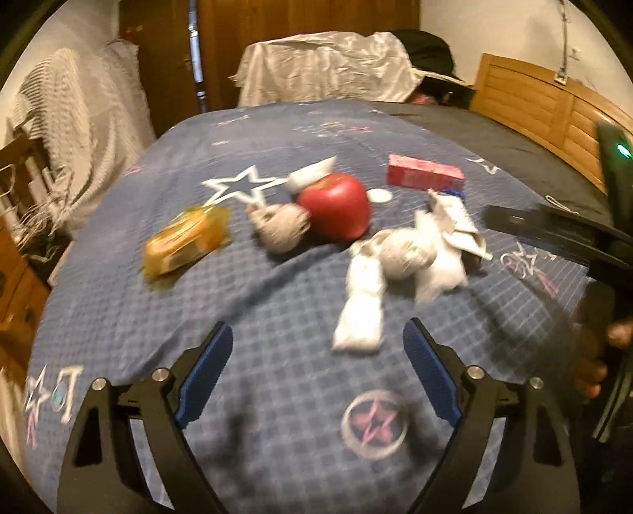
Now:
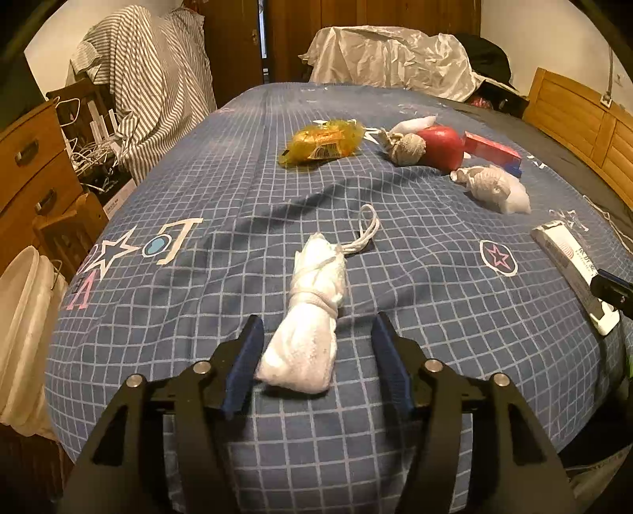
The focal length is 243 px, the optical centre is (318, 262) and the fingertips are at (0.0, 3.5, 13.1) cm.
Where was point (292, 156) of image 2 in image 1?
[149, 271]
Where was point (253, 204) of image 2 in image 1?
[113, 353]
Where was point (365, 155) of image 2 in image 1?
[236, 243]
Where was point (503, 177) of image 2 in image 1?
[413, 246]
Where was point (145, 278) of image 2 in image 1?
[57, 435]
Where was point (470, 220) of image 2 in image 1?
[348, 357]
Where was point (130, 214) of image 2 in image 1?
[40, 348]
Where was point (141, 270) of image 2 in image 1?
[54, 423]
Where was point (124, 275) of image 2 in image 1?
[47, 425]
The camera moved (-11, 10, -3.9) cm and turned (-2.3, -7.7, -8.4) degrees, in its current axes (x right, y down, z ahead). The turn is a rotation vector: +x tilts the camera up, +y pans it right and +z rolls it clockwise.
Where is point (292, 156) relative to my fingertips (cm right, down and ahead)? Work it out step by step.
Same point in image 1: (149, 271)
Lens distortion: too large to triangulate
Depth ≈ 26.2 cm
Right of the camera ≈ -3.1 cm
Down from the camera ≈ -12.2 cm
Offset = (right, down, depth) - fingertips = (-3.1, -12.2, 26.2) - (0.0, 3.5, 13.1) = (-3.1, -15.7, 13.1) cm
Would closing now pinch that exact spot? no
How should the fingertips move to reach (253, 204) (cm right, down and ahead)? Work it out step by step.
Same point in image 1: (113, 353)
Lens distortion: too large to triangulate
Depth ≈ 20.7 cm
Right of the camera ≈ -5.8 cm
Down from the camera ≈ -5.1 cm
Offset = (right, down, depth) - fingertips = (-5.8, -5.1, 20.7) - (0.0, 3.5, 13.1) = (-5.8, -8.6, 7.6) cm
Would closing now pinch that exact spot? no
